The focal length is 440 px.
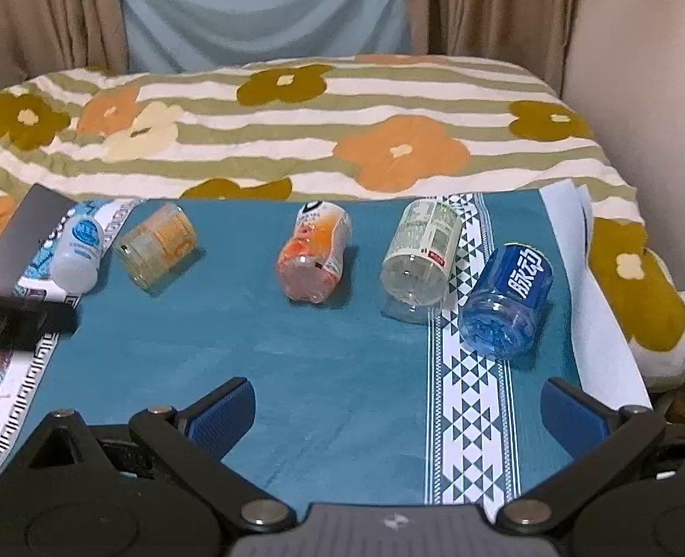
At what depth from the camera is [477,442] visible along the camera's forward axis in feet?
1.047

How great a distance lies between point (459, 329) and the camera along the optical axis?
36.9 cm

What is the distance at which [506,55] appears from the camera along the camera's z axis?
54.55 inches

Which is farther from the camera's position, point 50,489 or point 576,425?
point 576,425

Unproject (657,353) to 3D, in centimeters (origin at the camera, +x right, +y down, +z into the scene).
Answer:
(44.5, 11.0, 51.7)

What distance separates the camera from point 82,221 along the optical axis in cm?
46.6

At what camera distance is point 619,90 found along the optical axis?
0.958 m

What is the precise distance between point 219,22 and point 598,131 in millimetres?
1412

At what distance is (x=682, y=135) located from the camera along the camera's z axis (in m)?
0.716

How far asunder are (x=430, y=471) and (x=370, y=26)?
1614mm

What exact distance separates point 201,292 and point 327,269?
0.149 metres

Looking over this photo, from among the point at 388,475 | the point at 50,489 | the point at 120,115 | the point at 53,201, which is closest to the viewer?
the point at 50,489

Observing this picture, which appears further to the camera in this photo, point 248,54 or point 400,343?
point 248,54

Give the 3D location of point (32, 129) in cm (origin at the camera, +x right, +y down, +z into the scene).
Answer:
(-99.5, -45.7, 110.2)

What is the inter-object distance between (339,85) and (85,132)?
799 mm

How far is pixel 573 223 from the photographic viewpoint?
440 mm

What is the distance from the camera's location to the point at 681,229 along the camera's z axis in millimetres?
764

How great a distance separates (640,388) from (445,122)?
860 millimetres

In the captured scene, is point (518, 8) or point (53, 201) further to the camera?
point (518, 8)

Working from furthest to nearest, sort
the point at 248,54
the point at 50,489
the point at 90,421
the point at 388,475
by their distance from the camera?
the point at 248,54 → the point at 90,421 → the point at 388,475 → the point at 50,489

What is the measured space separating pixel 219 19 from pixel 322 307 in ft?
5.042

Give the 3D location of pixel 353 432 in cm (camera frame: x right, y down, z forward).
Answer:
(0.7, 12.1, 33.8)

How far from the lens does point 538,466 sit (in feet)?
0.975
